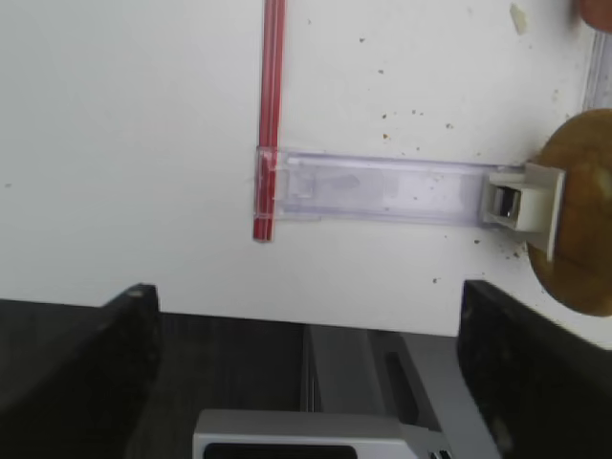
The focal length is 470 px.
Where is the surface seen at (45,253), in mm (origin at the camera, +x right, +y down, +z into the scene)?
(-148, 26, 268)

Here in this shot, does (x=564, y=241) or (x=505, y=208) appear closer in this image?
(x=564, y=241)

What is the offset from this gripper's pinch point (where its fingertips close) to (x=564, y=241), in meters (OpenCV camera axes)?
(0.110, -0.013, 0.082)

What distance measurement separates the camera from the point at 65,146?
0.256 m

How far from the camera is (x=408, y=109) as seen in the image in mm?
248

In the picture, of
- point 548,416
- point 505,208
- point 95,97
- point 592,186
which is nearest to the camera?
point 548,416

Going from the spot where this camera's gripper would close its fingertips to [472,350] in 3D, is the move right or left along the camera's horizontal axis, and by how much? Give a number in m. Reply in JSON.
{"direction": "right", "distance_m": 0.038}

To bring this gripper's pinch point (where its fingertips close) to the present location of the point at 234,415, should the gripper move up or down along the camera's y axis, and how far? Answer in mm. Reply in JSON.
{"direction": "down", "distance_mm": 92}

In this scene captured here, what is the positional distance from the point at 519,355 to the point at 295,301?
0.612ft

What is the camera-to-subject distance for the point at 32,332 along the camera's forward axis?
1.123 metres

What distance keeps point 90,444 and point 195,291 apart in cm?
18.5

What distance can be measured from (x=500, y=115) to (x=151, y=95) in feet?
0.605

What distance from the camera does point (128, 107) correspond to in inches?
9.89

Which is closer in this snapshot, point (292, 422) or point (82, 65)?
point (82, 65)

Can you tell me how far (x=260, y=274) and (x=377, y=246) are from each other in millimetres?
68

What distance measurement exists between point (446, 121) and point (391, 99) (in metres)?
0.031

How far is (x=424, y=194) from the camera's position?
255mm

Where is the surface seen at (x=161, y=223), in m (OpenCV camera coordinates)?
(-0.082, 0.009, 0.263)

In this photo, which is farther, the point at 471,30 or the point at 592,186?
the point at 471,30

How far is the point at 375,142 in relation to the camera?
252mm

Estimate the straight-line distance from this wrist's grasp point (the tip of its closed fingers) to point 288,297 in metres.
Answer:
0.150

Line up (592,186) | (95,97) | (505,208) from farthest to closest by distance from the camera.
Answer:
1. (95,97)
2. (505,208)
3. (592,186)

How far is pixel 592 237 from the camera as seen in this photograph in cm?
18.8

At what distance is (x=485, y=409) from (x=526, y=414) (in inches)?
0.74

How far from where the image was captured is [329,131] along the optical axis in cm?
25.1

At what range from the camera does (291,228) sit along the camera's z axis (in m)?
0.261

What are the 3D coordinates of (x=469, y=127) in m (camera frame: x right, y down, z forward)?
(0.086, -0.042, 0.249)
